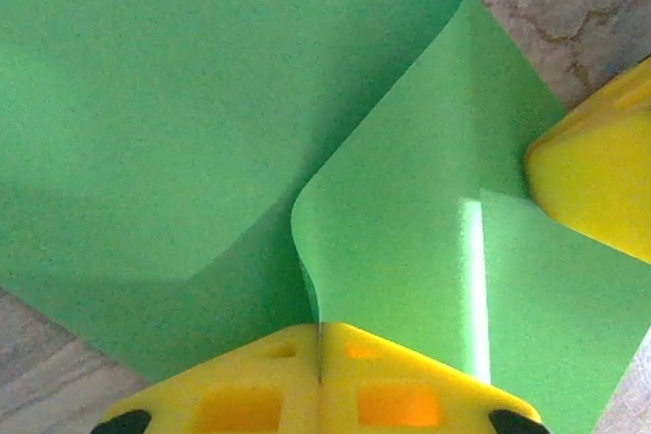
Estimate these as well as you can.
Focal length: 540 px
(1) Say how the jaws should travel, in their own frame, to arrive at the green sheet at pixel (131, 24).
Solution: left by 1.2 inches; up by 2.1 inches; forward by 0.8 inches
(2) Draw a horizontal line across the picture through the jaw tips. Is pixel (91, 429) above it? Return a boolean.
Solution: false
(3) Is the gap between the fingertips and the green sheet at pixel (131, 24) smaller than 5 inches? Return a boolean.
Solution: true
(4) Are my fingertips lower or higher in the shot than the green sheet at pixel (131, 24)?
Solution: lower
